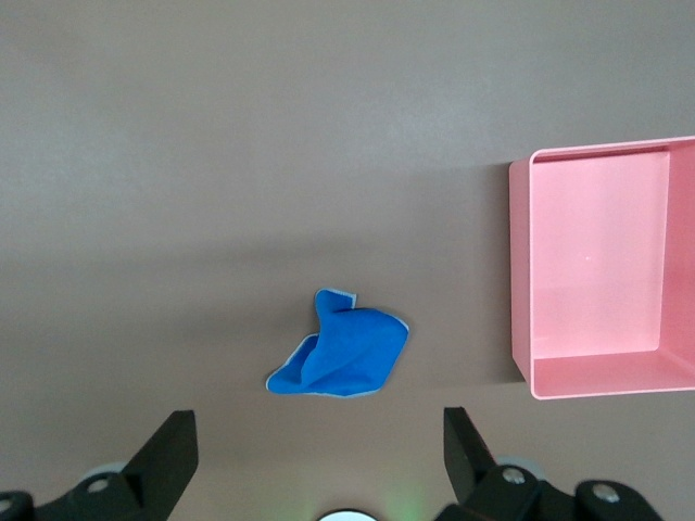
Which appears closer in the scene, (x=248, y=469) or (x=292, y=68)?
(x=292, y=68)

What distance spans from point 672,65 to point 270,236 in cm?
59.7

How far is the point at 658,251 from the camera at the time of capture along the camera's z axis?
1.992 feet

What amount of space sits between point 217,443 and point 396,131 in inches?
22.68

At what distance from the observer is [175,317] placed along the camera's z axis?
657mm

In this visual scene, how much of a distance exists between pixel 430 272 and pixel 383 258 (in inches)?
2.87

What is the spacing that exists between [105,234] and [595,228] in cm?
72.7

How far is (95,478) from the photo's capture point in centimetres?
10.5

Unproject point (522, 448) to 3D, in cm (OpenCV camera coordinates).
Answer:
(28.2, 30.4, 68.0)

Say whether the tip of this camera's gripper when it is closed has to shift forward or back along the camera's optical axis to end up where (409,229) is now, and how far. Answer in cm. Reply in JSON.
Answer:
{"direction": "forward", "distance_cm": 45.2}

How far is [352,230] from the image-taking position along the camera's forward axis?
620mm

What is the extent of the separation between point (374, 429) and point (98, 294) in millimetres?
489

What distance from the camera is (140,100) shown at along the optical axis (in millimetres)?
593

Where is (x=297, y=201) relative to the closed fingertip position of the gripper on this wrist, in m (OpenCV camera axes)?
(-0.067, -0.149, 0.450)

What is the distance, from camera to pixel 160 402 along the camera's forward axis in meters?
0.688

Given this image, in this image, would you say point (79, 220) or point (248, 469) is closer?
point (79, 220)

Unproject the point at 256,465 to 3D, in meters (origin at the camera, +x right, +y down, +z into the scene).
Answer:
(-0.158, 0.343, 0.706)

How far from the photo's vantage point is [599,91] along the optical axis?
1.860 ft

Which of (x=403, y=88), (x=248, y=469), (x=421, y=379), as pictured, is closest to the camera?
(x=403, y=88)

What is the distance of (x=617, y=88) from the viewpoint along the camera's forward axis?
1.855 feet

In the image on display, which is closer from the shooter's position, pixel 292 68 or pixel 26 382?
pixel 292 68

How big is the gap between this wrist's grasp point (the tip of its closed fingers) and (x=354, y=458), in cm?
59.6

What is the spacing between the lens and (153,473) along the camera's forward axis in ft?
0.382

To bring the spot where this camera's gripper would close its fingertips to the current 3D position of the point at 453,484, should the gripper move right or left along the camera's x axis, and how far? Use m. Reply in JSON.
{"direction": "right", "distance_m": 0.044}

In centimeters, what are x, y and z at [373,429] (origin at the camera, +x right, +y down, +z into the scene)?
(3.7, 27.3, 68.4)

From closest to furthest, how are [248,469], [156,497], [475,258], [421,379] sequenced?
[156,497], [475,258], [421,379], [248,469]

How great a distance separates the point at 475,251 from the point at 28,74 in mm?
688
